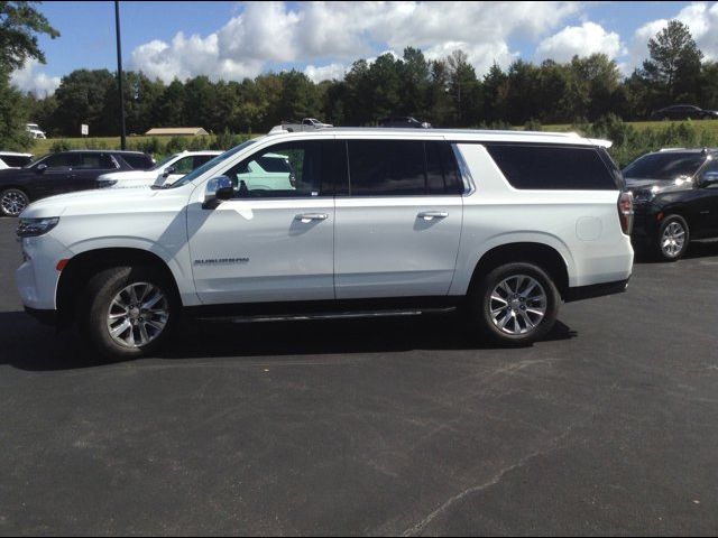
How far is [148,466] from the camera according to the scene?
393 cm

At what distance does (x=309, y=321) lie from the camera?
737 centimetres

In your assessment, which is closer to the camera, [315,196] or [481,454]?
[481,454]

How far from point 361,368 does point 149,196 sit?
2.30 metres

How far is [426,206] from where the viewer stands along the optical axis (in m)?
6.00

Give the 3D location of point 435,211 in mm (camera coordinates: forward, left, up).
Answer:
(6012, -672, 505)

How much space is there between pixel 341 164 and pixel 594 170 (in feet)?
7.89

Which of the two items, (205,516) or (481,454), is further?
(481,454)

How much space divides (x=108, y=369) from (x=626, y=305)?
5.79 metres

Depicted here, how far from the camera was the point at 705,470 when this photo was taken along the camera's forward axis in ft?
12.8

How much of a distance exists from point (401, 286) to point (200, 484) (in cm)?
286

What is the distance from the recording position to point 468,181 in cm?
617

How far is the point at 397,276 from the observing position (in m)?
6.05

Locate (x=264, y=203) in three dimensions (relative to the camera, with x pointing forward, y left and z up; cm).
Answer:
(580, 80, 55)

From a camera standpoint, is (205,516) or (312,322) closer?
(205,516)

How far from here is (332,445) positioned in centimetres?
421

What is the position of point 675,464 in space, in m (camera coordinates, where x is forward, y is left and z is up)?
(3.96, -1.83, -1.13)

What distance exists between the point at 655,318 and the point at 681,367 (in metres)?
1.79

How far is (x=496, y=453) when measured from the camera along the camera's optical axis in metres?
4.10

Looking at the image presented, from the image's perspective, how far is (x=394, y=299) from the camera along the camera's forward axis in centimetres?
616

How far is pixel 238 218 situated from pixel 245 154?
60cm

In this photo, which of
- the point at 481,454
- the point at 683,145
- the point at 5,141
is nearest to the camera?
the point at 481,454

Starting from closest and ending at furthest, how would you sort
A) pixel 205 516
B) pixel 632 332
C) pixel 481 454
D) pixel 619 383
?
1. pixel 205 516
2. pixel 481 454
3. pixel 619 383
4. pixel 632 332
